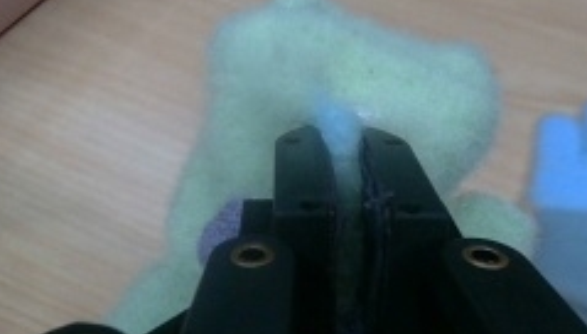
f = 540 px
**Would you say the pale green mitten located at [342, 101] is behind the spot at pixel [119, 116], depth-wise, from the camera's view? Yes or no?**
no

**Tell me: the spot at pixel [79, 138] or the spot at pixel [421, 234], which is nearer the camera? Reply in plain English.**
The spot at pixel [421, 234], it seems.

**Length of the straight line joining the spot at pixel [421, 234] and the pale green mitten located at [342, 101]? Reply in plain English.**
Somewhere around 3.3 cm.

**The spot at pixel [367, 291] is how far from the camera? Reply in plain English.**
I'd say 8.2 cm.

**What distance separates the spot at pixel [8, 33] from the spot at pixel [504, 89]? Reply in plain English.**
Straight line: 27.3 cm.

